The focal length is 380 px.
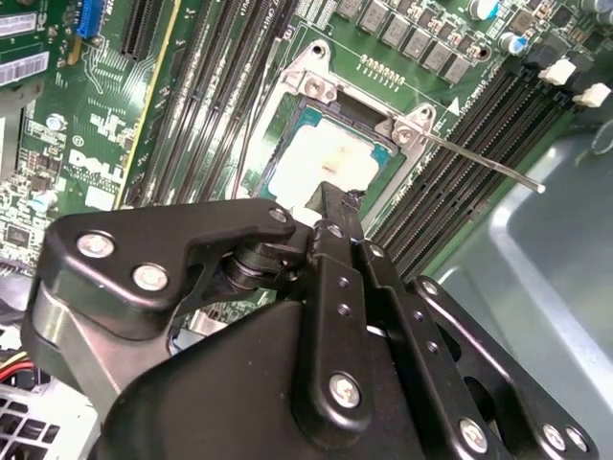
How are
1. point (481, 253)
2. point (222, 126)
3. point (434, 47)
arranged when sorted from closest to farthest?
point (434, 47)
point (222, 126)
point (481, 253)

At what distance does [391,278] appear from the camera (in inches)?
4.48

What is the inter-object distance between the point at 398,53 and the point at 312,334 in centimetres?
13.3

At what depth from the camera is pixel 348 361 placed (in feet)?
0.222

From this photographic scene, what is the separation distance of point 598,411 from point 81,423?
10.63 inches

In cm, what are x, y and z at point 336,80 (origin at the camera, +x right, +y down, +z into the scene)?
(1.3, -6.3, 16.1)

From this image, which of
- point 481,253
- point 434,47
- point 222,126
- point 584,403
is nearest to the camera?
point 584,403

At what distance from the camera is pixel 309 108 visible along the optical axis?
166 millimetres

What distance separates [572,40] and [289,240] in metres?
0.147

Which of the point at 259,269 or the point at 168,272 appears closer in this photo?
the point at 168,272

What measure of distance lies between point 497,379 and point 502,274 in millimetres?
97

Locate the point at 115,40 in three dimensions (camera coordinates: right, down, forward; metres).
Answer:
(-0.079, -0.078, 0.156)

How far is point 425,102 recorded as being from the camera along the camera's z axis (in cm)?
16.9

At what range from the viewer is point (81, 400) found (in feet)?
0.808

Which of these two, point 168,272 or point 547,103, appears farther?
point 547,103

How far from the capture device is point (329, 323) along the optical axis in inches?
2.95

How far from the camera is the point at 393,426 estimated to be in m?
0.069

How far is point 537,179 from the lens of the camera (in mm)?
186

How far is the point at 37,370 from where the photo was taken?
0.697 feet

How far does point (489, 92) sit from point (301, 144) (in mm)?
86

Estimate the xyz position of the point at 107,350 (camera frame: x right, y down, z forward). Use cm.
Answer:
(-3.3, 2.0, 6.2)

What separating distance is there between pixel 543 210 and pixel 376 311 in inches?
4.83

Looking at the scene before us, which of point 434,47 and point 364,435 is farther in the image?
point 434,47
